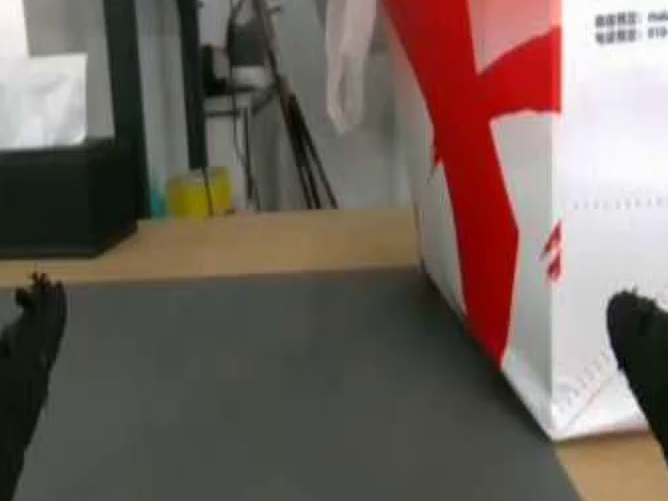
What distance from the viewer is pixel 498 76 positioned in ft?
1.178

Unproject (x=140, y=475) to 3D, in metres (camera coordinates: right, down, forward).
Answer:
(-0.109, 0.095, 0.353)

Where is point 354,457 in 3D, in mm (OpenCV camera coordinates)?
(11, 88, 363)

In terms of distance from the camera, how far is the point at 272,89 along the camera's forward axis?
2812 millimetres

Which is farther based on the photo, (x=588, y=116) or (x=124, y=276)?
(x=124, y=276)

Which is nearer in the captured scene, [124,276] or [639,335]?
[639,335]

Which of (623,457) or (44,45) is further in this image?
(44,45)

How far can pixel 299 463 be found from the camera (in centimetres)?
35.9

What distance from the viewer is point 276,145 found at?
3041mm

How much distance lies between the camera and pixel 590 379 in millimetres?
357

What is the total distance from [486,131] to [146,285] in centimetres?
39.1

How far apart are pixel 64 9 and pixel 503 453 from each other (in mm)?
891

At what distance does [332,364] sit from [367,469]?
0.122 metres

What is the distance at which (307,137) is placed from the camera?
2.997 metres

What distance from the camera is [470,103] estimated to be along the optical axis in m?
0.376

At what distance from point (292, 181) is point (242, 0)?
2.278 ft

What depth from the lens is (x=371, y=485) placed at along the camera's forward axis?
0.340 meters

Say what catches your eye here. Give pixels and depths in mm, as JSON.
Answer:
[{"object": "mat", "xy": [240, 413], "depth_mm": 410}]
